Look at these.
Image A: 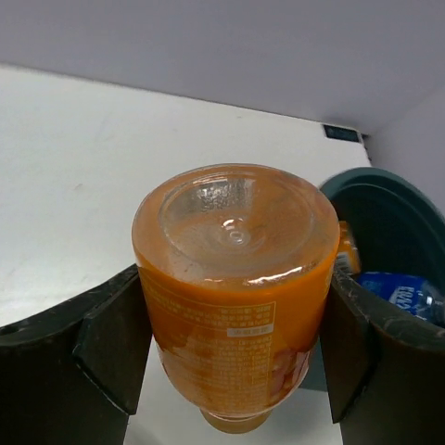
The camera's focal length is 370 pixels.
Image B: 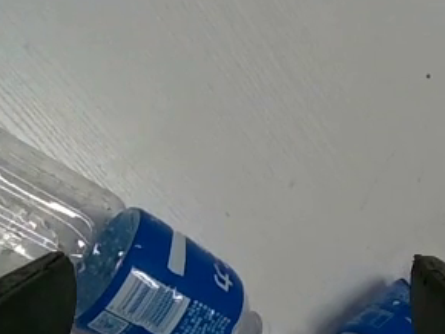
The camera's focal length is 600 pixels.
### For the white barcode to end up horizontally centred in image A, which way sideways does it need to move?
Left

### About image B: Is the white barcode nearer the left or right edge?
Left

